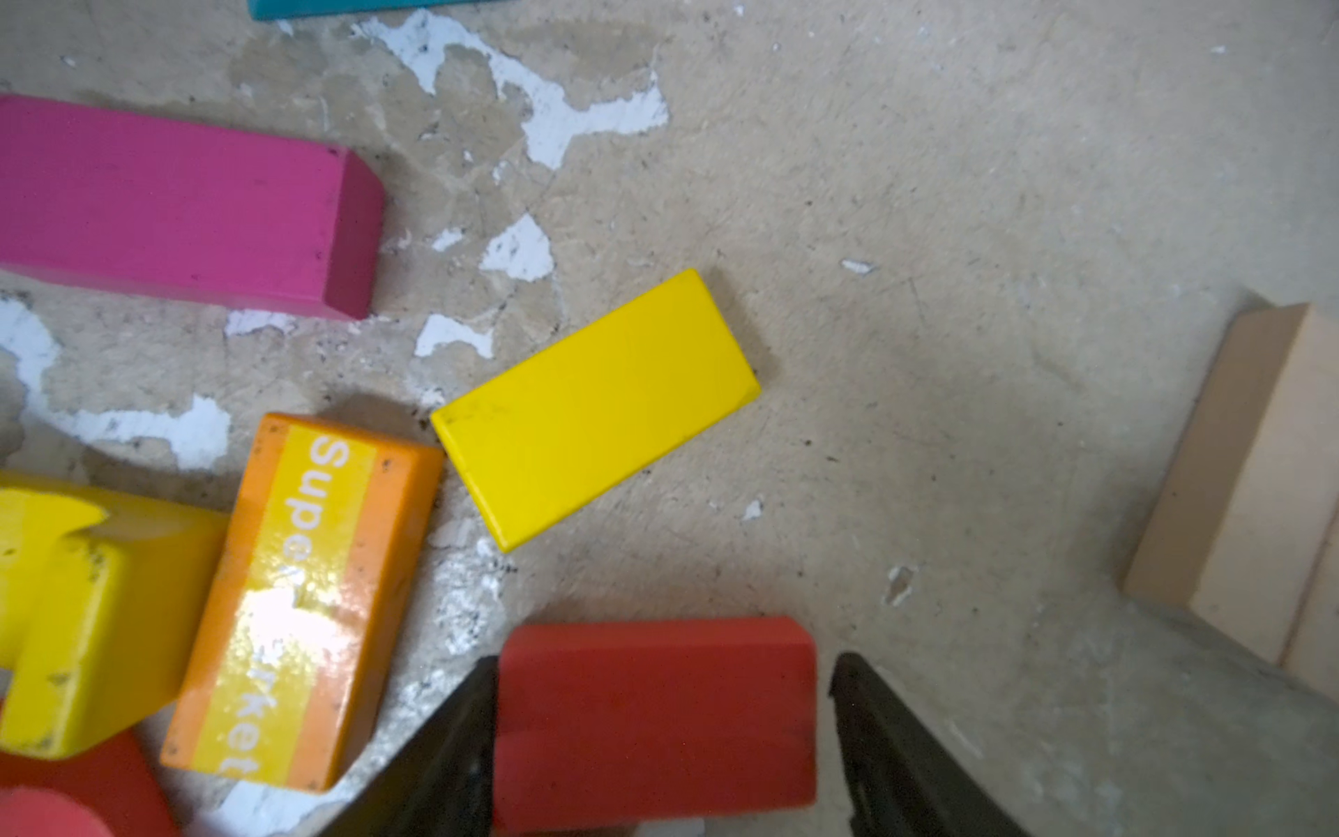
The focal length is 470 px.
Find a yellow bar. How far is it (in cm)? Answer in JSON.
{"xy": [595, 409], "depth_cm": 9.0}
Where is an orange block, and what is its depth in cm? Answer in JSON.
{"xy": [305, 600], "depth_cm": 8.3}
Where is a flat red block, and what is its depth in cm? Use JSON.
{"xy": [656, 713], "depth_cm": 8.7}
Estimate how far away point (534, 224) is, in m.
0.106
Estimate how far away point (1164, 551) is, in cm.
11.0
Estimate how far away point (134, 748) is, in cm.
9.1
